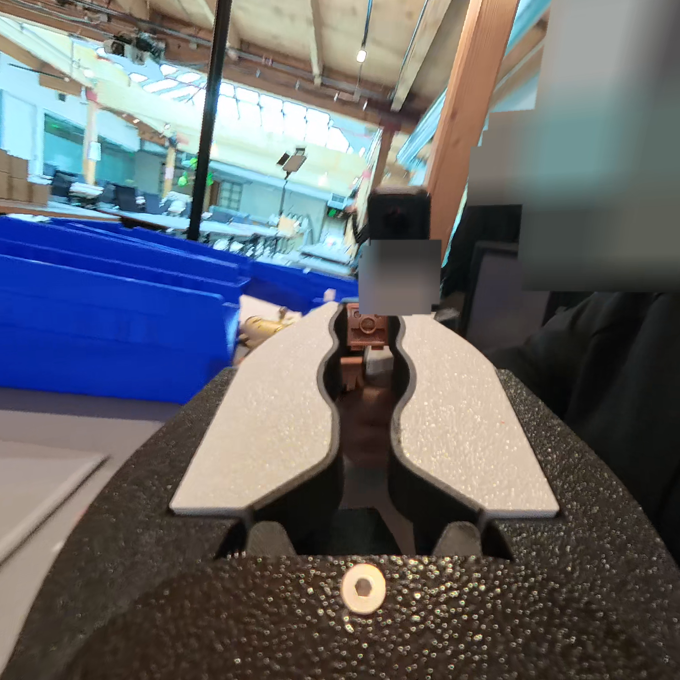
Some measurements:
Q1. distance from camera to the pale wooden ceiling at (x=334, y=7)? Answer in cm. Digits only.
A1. 388.9

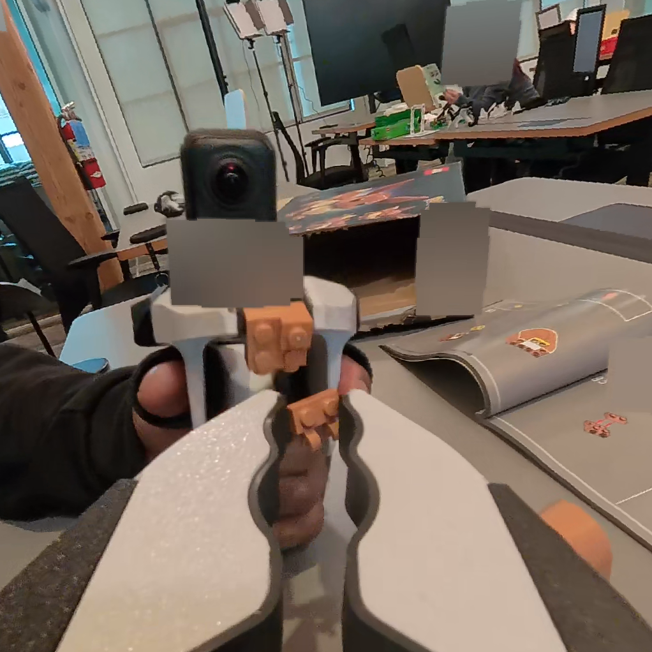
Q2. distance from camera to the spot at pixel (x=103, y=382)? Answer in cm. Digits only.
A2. 29.6

